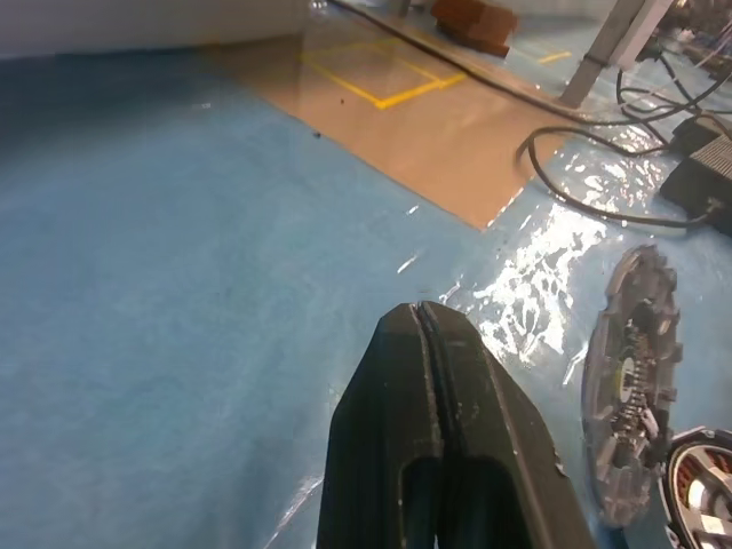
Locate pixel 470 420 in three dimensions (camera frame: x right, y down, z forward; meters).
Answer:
(0.014, 0.020, 0.064)

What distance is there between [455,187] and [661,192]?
0.289m

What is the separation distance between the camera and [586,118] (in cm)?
62.6

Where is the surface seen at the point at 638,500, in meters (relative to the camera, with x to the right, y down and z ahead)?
(0.097, 0.080, 0.161)

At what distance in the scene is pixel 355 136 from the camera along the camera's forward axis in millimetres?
378

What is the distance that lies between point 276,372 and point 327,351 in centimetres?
2.7

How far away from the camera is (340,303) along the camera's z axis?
0.232 metres

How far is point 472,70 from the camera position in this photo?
63.0 cm

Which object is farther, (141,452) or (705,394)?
(705,394)

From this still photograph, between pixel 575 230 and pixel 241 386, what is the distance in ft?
1.000

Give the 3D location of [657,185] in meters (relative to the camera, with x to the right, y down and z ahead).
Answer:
(0.332, -0.108, 0.512)

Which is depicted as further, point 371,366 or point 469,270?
point 469,270

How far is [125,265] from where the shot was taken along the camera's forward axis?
0.212 m

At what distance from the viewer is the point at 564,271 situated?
32.0 centimetres

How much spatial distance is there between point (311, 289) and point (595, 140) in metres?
0.498

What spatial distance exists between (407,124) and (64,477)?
38.4 centimetres

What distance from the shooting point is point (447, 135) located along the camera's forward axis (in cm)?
44.0

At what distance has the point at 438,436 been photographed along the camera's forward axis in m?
0.063

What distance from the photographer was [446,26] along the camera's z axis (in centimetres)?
76.0

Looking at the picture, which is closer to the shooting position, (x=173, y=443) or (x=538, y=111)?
(x=173, y=443)

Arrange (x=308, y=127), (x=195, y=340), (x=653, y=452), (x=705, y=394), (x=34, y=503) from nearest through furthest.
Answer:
(x=34, y=503) → (x=653, y=452) → (x=195, y=340) → (x=705, y=394) → (x=308, y=127)

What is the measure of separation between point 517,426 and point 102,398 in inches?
6.20

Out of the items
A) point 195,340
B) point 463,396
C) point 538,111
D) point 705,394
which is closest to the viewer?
point 463,396
